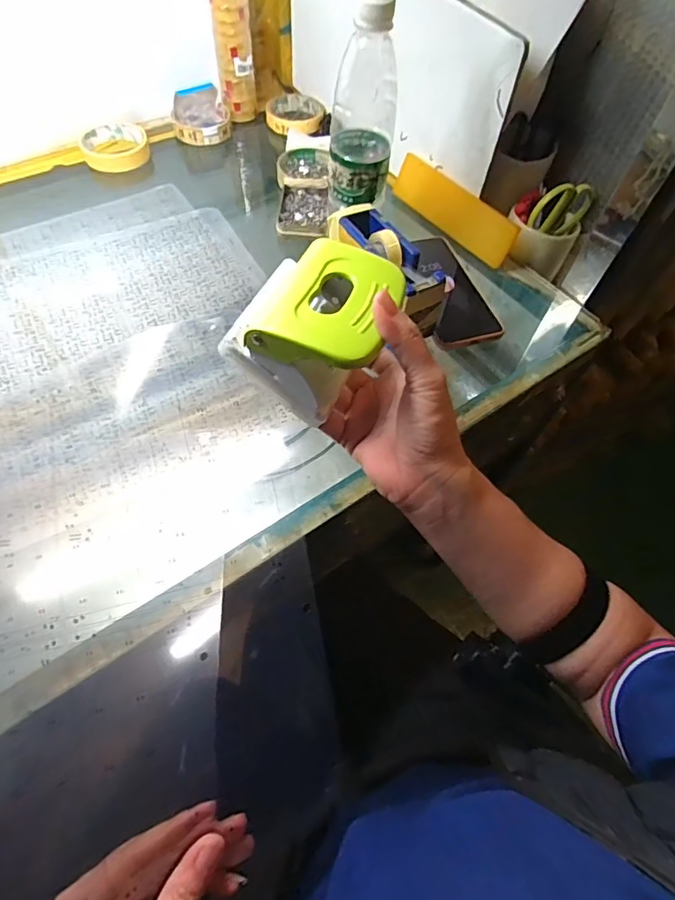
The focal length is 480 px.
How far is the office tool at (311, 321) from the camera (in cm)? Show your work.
Edge pixels: (374, 253), (267, 389)
Physical span across the line of sight ≈ 11.0 cm
Apparent span = √((374 − 267)² + (389 − 253)²) = 173 px
Distance from the camera = focal length × physical span ÷ apparent span = 480 × 11.0 ÷ 173 = 30.5 cm
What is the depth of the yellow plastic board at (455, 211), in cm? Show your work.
Edge pixels: (398, 173), (509, 250)
Physical span across the line of sight ≈ 16.5 cm
Apparent span = √((509 − 398)² + (250 − 173)²) = 135 px
Distance from the camera = focal length × physical span ÷ apparent span = 480 × 16.5 ÷ 135 = 58.7 cm
